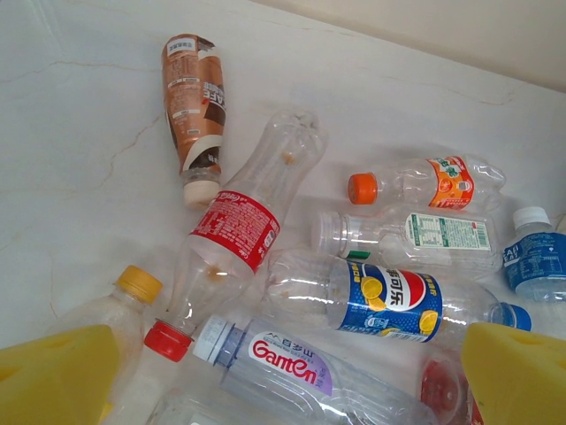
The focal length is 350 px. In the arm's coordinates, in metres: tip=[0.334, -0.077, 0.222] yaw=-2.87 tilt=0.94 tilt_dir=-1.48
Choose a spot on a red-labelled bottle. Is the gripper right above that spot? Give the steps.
Red-labelled bottle: pixel (234, 235)
Where the gripper would land: (235, 369)
Offset right in the picture: about -0.007 m
Offset up in the picture: about 0.090 m
Picture right, in the arm's axes = (cos(yaw), sin(yaw)) = (cos(-2.87), sin(-2.87)) = (-0.963, -0.268)
Picture up, in the arm's axes = (-sin(yaw), cos(yaw)) = (0.268, -0.963)
Move = offset right * picture right + offset up * picture up = -0.007 * (-0.963, -0.268) + 0.090 * (0.268, -0.963) = (0.031, -0.085) m
New position = tip + move = (0.334, -0.077) + (0.031, -0.085) = (0.365, -0.162) m
Length of the move = sqrt(0.031^2 + (-0.085)^2) = 0.090 m
Lined up (within 0.02 m)? 0.090 >= 0.02, so no
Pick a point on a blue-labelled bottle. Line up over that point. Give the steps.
Blue-labelled bottle: pixel (390, 301)
Where the gripper would land: (235, 369)
Offset right in the picture: about 0.113 m
Offset up in the picture: about 0.046 m
Picture right, in the arm's axes = (cos(yaw), sin(yaw)) = (cos(-2.87), sin(-2.87)) = (-0.963, -0.268)
Picture up, in the arm's axes = (-sin(yaw), cos(yaw)) = (0.268, -0.963)
Move = offset right * picture right + offset up * picture up = 0.113 * (-0.963, -0.268) + 0.046 * (0.268, -0.963) = (-0.096, -0.075) m
New position = tip + move = (0.334, -0.077) + (-0.096, -0.075) = (0.238, -0.152) m
Length of the move = sqrt((-0.096)^2 + (-0.075)^2) = 0.122 m
Already lined up (within 0.02 m)? 0.122 >= 0.02, so no
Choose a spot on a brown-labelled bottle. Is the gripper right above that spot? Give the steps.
Brown-labelled bottle: pixel (195, 97)
Where the gripper would land: (235, 369)
Offset right in the picture: about -0.048 m
Offset up in the picture: about 0.222 m
Picture right, in the arm's axes = (cos(yaw), sin(yaw)) = (cos(-2.87), sin(-2.87)) = (-0.963, -0.268)
Picture up, in the arm's axes = (-sin(yaw), cos(yaw)) = (0.268, -0.963)
Move = offset right * picture right + offset up * picture up = -0.048 * (-0.963, -0.268) + 0.222 * (0.268, -0.963) = (0.106, -0.201) m
New position = tip + move = (0.334, -0.077) + (0.106, -0.201) = (0.440, -0.278) m
Length of the move = sqrt(0.106^2 + (-0.201)^2) = 0.227 m
Lined up (within 0.02 m)? 0.227 >= 0.02, so no
